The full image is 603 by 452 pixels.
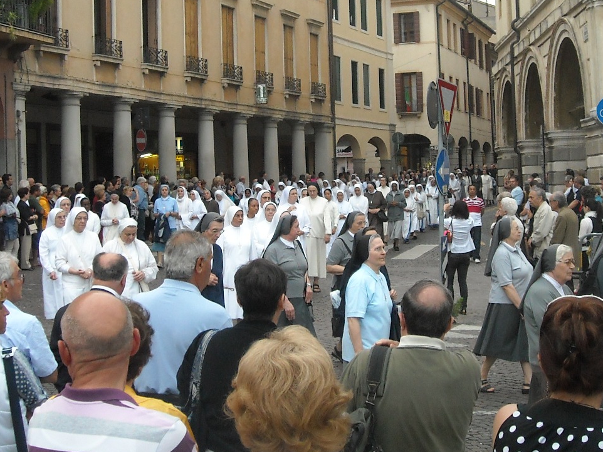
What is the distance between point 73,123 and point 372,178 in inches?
618

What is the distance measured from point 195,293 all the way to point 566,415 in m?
2.58

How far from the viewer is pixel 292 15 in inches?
1413

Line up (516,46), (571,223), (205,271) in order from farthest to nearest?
1. (516,46)
2. (571,223)
3. (205,271)

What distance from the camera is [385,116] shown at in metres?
45.8

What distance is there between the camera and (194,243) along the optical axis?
5.30 m

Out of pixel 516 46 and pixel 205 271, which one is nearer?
pixel 205 271

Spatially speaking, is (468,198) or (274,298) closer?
(274,298)

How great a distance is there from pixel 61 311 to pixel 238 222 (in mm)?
6672

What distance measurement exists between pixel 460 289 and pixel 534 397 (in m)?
6.84

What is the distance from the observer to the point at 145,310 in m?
4.15

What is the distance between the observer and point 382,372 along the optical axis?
3.91 metres

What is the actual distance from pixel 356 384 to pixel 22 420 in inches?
62.1

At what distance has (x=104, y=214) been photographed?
56.6 feet

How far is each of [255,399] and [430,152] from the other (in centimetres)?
5204

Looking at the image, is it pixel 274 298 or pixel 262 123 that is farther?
pixel 262 123

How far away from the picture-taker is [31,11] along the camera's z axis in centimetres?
2174

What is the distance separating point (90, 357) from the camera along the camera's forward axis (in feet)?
9.82

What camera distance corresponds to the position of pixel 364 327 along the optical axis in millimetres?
6258

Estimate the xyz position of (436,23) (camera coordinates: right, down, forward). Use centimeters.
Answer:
(827, -1241, 5425)

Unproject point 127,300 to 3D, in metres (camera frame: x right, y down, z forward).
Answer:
(-0.86, 0.37, 4.48)

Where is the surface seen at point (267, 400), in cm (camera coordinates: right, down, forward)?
(-10, 52, 268)

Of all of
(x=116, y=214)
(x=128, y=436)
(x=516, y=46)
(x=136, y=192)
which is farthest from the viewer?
(x=516, y=46)
